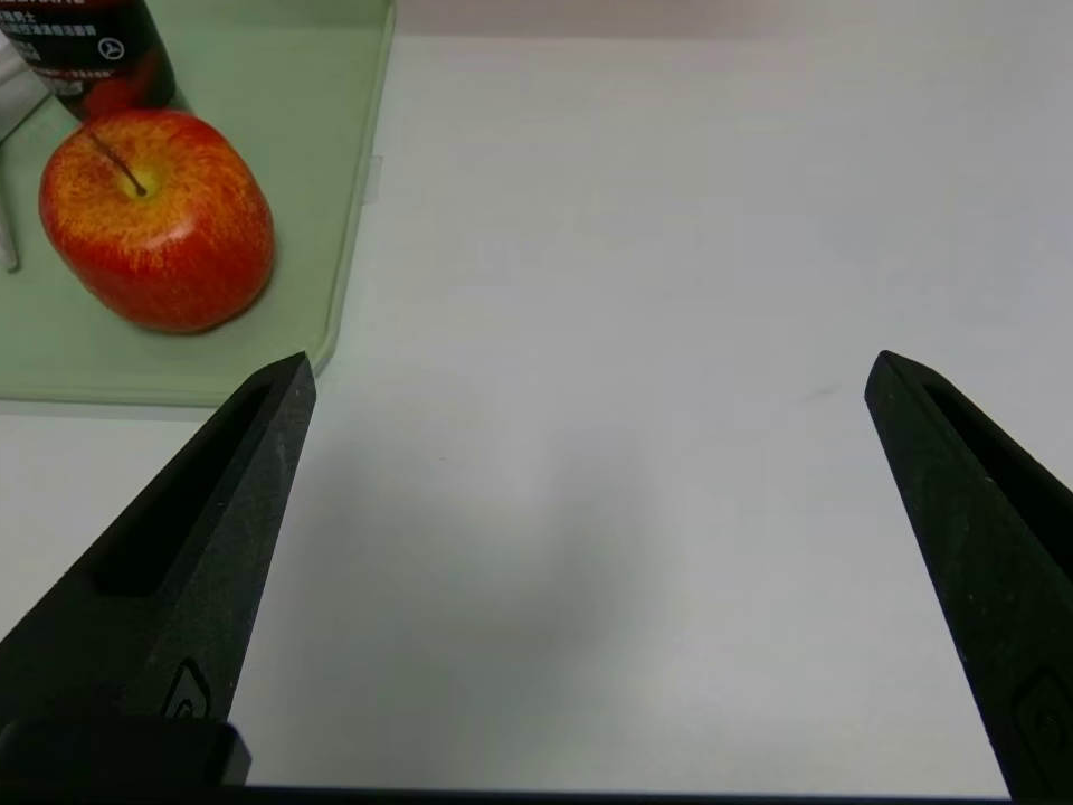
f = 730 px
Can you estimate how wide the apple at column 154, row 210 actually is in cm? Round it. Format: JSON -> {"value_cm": 7}
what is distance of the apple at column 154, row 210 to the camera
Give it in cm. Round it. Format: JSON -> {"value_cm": 25}
